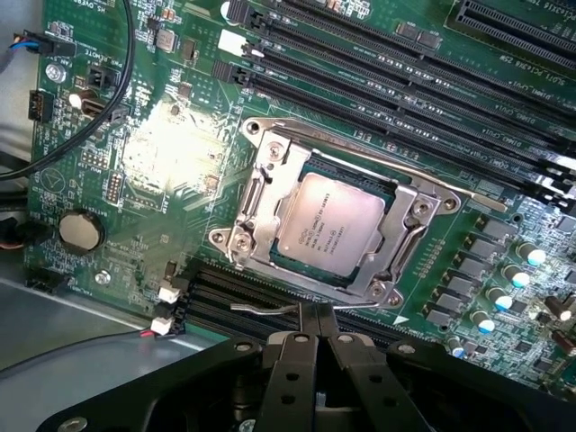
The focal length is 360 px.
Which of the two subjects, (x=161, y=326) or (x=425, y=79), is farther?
(x=161, y=326)

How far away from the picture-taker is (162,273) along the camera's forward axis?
0.184 metres

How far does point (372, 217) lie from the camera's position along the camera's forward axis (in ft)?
0.510

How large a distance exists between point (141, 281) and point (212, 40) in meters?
0.123

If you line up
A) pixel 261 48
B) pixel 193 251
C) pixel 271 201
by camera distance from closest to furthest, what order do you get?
pixel 261 48
pixel 271 201
pixel 193 251

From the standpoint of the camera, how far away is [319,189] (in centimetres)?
15.3

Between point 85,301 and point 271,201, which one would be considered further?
point 85,301

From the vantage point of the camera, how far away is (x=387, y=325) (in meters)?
0.185

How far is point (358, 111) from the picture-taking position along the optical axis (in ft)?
0.475

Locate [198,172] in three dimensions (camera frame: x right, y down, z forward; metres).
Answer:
(-0.041, -0.022, 0.162)

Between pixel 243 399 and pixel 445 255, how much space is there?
115 mm

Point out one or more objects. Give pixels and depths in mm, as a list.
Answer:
- cpu [330, 234]: 159 mm

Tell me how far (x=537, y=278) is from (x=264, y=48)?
163mm

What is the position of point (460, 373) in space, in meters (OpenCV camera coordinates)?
(0.045, 0.040, 0.091)

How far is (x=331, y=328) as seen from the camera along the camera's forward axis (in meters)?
0.126

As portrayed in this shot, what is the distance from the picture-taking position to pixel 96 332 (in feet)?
0.589

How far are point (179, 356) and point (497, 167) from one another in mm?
177

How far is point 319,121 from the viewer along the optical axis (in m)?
0.149
